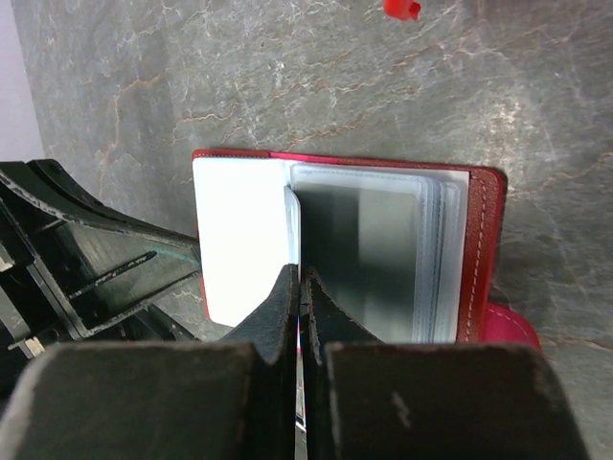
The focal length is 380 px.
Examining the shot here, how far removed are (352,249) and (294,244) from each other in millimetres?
32

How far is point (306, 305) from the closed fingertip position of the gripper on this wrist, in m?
0.045

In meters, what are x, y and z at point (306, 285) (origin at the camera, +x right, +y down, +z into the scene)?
(0.000, 0.018, 0.124)

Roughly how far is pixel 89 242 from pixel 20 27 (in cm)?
38.8

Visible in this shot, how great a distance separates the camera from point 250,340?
3.16 inches

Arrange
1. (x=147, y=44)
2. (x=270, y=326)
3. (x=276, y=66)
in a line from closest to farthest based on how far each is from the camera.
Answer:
1. (x=270, y=326)
2. (x=276, y=66)
3. (x=147, y=44)

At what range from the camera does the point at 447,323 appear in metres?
0.126

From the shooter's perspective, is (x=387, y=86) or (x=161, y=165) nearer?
(x=387, y=86)

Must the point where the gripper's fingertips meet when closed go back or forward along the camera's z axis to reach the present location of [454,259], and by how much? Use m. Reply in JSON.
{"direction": "back", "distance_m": 0.029}

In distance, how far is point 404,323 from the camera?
0.138 metres

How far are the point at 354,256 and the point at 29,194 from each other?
0.544ft

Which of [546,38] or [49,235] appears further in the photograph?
[49,235]

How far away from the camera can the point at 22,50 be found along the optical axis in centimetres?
44.3

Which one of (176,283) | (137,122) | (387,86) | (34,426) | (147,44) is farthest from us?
(137,122)

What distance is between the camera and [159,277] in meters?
0.213

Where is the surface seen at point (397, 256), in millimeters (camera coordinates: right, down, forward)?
(33, 9, 134)

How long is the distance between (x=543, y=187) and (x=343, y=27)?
0.284 ft

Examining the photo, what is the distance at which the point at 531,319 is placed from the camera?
112 mm

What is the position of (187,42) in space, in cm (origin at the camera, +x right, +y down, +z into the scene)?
(-6.4, -10.3, 20.4)

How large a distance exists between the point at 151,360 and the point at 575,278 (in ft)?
0.363

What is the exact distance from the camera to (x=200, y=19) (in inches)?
7.52

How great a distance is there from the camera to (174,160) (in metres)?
0.243

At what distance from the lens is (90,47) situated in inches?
11.82

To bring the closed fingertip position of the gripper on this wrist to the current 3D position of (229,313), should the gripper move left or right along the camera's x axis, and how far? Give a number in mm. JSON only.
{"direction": "left", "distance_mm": 40}

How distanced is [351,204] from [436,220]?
0.113 ft

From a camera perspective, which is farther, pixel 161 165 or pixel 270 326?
pixel 161 165

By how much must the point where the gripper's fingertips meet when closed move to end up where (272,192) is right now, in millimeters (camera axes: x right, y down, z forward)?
(-13, -36, 24)
